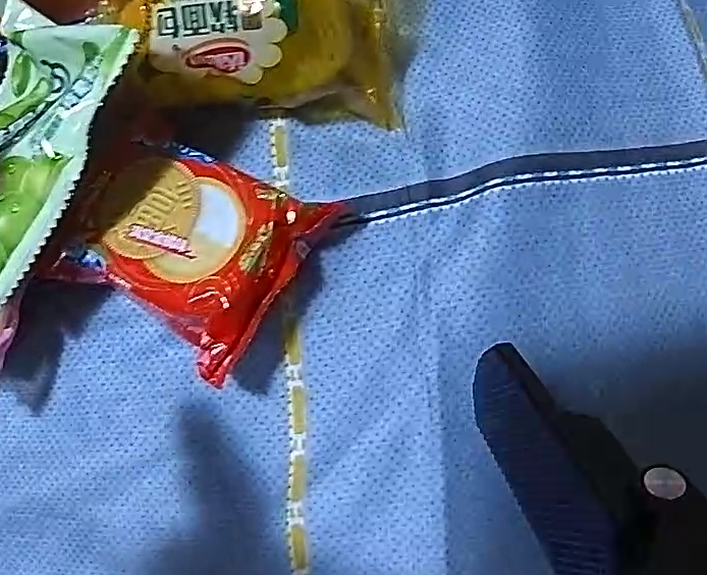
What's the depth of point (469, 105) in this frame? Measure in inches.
I'd say 8 in.

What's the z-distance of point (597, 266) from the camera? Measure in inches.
About 7 in.

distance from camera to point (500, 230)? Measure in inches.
Its depth is about 7 in.

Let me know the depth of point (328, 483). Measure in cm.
I'd say 17 cm.

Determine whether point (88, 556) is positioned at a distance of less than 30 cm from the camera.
Yes.

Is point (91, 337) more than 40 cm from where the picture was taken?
No.

